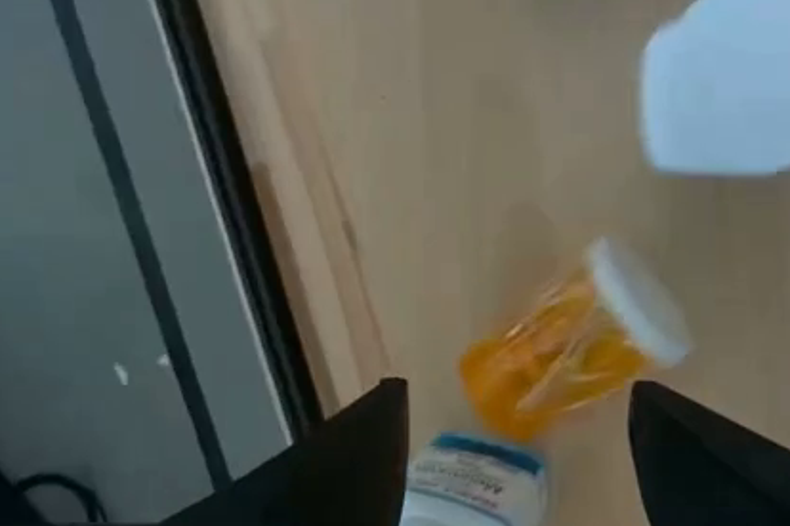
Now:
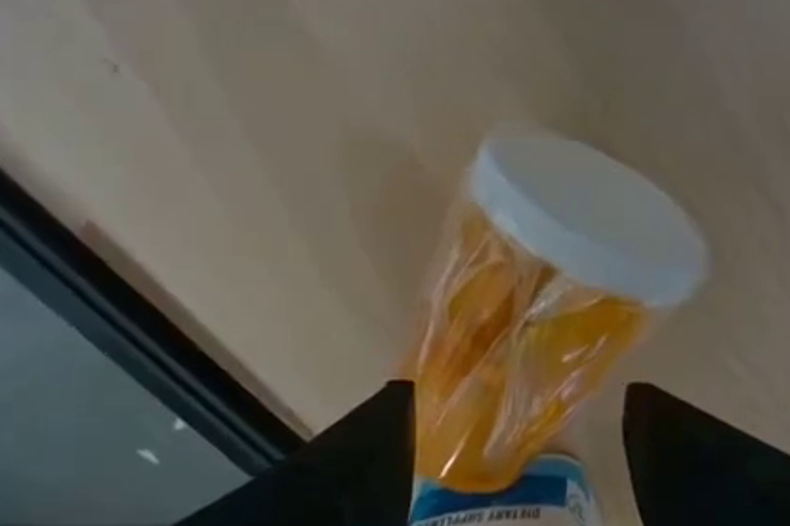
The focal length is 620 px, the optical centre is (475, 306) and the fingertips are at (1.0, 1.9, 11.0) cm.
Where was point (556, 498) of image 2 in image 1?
[532, 471]
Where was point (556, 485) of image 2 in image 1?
[532, 464]
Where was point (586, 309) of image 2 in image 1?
[620, 344]
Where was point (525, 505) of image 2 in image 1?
[512, 466]
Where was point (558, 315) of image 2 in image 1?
[602, 346]
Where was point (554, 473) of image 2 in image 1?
[532, 457]
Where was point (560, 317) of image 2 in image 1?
[602, 347]
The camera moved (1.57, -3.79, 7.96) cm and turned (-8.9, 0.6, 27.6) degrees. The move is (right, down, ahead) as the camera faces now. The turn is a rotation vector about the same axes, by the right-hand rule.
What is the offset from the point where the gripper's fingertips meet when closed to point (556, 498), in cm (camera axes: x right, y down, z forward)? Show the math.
Match in image 1: (532, 471)
Lens distortion: small
With the camera's turn undone = (532, 471) rotated by (8.9, -0.6, -27.6) degrees = (570, 333)
Parallax in y = 333 − 498 = -165 px
Pixels from centre = 333 − 306 = 27 px
Depth = (focal length × move down − pixels from centre × move ahead) / parallax = (620 × (-3.79) − 27 × 7.96) / (-165) = (-2349.8 − 214.92) / (-165) = -2564.72 / (-165) = 15.5 cm
Right of the camera = (x − centre x) × depth / focal length = (556 − 475) × 15.5 / 620 = 2.0 cm
Down from the camera = (y − centre y) × depth / focal length = (498 − 306) × 15.5 / 620 = 4.8 cm
From the fingertips = (right, down, depth) − fingertips = (2.0, 4.8, 15.5) − (1.0, 1.9, 11.0) = (1.0, 2.9, 4.5) cm
Between the fingers? no
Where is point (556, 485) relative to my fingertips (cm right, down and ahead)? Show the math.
Match in image 1: (532, 464)
Lens distortion: small
With the camera's turn undone = (532, 464) rotated by (8.9, -0.6, -27.6) degrees = (567, 327)
Parallax in y = 327 − 485 = -158 px
Pixels from centre = 327 − 306 = 21 px
Depth = (focal length × move down − pixels from centre × move ahead) / parallax = (620 × (-3.79) − 21 × 7.96) / (-158) = (-2349.8 − 167.16) / (-158) = -2516.96 / (-158) = 15.9 cm
Right of the camera = (x − centre x) × depth / focal length = (556 − 475) × 15.9 / 620 = 2.1 cm
Down from the camera = (y − centre y) × depth / focal length = (485 − 306) × 15.9 / 620 = 4.6 cm
From the fingertips = (right, down, depth) − fingertips = (2.1, 4.6, 15.9) − (1.0, 1.9, 11.0) = (1.1, 2.7, 4.9) cm
Between the fingers? no
